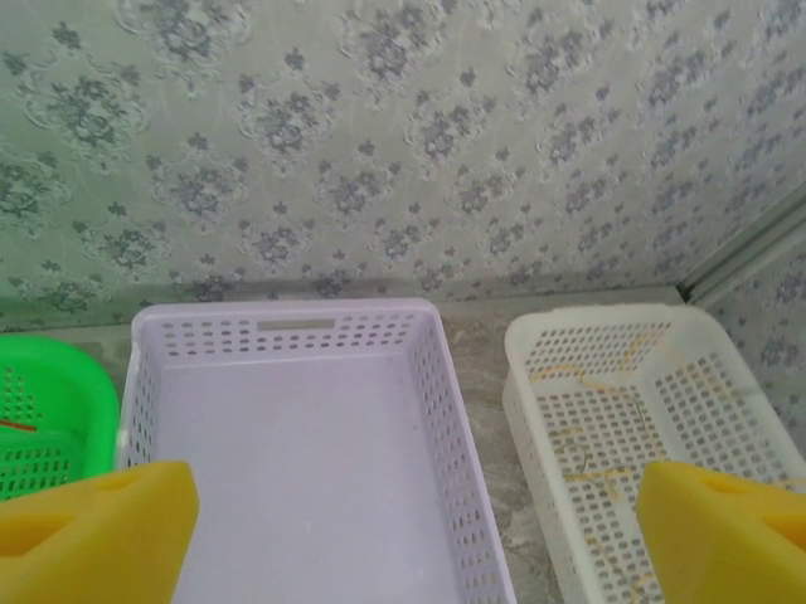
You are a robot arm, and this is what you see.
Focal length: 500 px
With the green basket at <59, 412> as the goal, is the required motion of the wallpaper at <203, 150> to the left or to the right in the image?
left
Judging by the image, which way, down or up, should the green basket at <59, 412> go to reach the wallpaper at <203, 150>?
up
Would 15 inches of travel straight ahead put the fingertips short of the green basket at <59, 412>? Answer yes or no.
no
